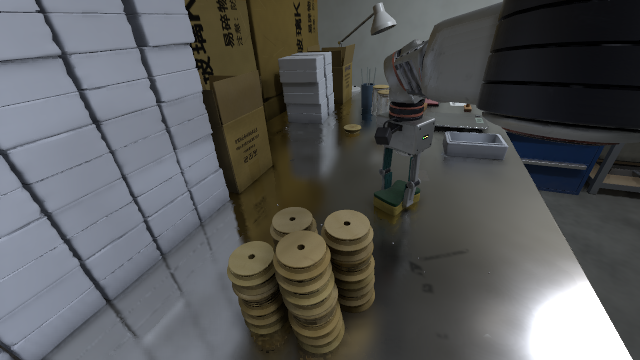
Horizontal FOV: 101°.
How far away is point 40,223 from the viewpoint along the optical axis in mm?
329

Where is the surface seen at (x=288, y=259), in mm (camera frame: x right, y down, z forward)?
(-36, 90, 298)

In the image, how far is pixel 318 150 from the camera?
0.897 metres

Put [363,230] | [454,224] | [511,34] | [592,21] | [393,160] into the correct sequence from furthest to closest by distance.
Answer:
[393,160] → [454,224] → [363,230] → [511,34] → [592,21]

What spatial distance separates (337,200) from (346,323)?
0.304 m

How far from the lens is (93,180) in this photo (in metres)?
0.377

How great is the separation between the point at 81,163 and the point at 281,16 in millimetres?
1114

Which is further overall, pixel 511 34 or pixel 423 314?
pixel 423 314

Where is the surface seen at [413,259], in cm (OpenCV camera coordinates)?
(16.6, 14.1, 46.7)

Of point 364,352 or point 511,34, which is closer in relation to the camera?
point 511,34

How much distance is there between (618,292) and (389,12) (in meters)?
2.246

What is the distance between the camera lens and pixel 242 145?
66.2 centimetres

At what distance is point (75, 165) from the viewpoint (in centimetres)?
35.4

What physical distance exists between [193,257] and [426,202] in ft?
1.667

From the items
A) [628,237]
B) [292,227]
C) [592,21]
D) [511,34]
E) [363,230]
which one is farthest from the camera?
[628,237]

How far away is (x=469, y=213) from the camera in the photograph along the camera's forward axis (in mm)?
568

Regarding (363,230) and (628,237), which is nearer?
(363,230)

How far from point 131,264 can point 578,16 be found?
58.8 centimetres

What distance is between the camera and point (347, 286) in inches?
14.16

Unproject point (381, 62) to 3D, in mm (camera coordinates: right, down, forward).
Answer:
(547, -1045, 2342)

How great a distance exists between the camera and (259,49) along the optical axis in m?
1.085

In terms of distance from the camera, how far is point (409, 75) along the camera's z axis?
37.7 centimetres

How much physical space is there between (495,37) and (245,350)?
422 mm
